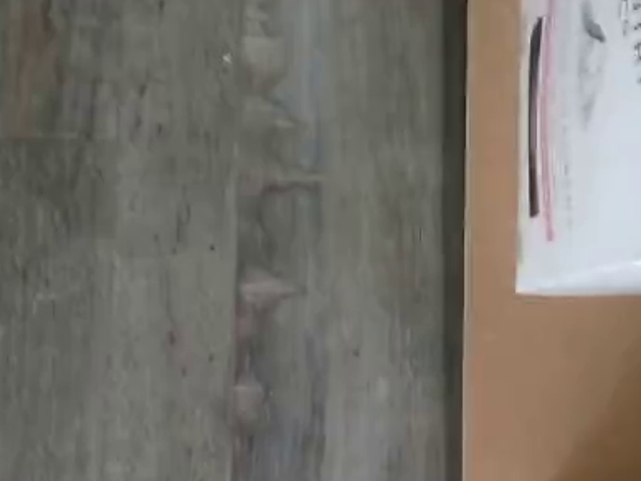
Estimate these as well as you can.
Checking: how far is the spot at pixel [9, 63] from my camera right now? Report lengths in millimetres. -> 454
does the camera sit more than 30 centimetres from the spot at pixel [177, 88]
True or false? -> True
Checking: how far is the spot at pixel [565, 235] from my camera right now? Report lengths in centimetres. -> 30.1
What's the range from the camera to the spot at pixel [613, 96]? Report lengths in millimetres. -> 251
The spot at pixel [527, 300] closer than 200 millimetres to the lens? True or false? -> False
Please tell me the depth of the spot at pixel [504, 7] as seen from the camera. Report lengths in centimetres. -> 39.3
